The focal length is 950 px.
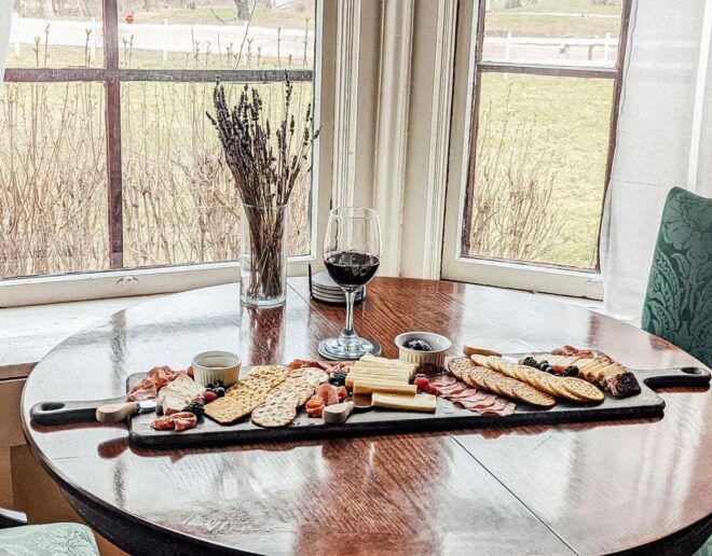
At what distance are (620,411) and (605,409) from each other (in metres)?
0.03

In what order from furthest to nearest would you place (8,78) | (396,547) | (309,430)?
1. (8,78)
2. (309,430)
3. (396,547)

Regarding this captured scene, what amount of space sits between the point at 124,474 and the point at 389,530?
1.26ft

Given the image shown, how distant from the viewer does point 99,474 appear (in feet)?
4.29

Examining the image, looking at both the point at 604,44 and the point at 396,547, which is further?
the point at 604,44

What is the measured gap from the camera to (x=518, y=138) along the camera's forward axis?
285 cm

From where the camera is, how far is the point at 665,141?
2572 mm

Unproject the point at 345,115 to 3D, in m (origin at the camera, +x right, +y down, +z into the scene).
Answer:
(-0.03, -0.48, 2.81)

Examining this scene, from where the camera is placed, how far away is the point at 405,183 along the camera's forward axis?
2.86m

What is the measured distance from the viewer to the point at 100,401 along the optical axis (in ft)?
4.90

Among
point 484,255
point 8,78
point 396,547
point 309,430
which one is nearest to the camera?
point 396,547

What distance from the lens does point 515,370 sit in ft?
5.39

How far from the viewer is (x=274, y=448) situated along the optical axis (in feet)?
4.61

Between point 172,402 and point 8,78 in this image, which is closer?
point 172,402

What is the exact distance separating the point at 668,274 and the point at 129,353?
1.27 m

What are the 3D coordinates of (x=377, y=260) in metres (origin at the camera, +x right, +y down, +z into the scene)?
(0.04, -0.03, 1.74)

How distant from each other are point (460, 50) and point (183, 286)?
1064 millimetres

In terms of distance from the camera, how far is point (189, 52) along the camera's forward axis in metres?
2.63

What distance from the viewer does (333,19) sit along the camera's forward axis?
2.75 m

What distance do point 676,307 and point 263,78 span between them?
1305 millimetres

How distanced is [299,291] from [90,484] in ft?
3.14

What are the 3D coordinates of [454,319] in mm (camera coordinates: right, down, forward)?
(209, 88, 2008)

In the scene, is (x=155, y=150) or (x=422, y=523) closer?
(x=422, y=523)
